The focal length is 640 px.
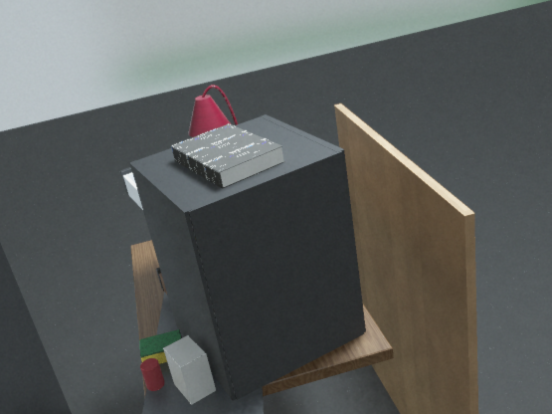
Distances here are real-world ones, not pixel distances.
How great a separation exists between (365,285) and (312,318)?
790 millimetres

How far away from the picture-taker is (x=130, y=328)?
2636 millimetres

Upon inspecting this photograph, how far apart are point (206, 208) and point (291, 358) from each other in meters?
0.400

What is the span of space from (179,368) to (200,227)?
1.040 feet

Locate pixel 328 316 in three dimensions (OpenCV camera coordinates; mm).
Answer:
(106, 222, 1298)

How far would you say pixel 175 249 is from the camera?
1212 millimetres

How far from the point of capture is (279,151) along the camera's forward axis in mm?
1162

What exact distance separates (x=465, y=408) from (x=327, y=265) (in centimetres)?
51.4

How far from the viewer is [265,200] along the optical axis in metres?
1.125

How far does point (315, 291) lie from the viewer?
1.257 metres

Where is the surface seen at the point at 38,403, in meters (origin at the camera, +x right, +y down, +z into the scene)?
(-0.661, 0.547, 1.751)

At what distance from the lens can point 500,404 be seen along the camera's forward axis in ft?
6.563

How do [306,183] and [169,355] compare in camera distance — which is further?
[169,355]

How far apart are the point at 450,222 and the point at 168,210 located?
0.553 m

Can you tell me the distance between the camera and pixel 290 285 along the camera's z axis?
1.220 m

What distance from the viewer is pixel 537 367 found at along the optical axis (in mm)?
2113

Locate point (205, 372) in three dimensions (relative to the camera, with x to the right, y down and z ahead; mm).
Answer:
(-139, 325, 1252)

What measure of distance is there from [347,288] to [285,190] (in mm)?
278

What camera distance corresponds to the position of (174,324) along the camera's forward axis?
149.8 centimetres
